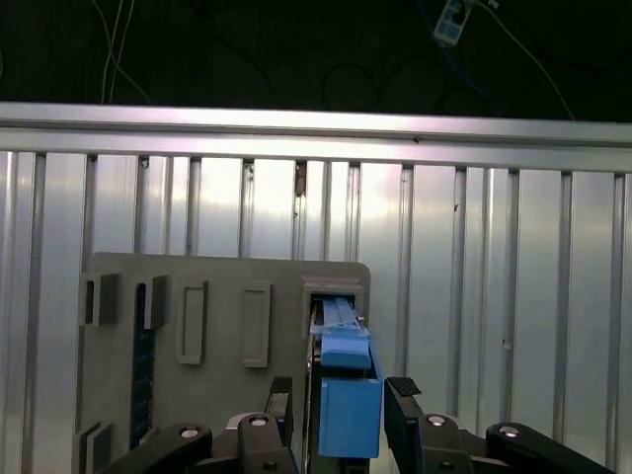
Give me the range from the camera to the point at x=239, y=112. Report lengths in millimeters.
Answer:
About 295 mm.
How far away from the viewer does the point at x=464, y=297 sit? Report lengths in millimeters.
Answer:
About 291 mm.
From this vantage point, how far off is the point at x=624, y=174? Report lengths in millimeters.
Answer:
About 291 mm.
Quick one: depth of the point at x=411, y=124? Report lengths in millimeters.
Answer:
About 291 mm.
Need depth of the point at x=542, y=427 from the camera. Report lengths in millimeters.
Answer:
About 288 mm.
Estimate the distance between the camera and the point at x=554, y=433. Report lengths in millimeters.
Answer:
About 289 mm.
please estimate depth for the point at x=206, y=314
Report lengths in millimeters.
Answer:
About 282 mm.
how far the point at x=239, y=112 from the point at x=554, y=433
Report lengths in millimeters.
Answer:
About 337 mm.
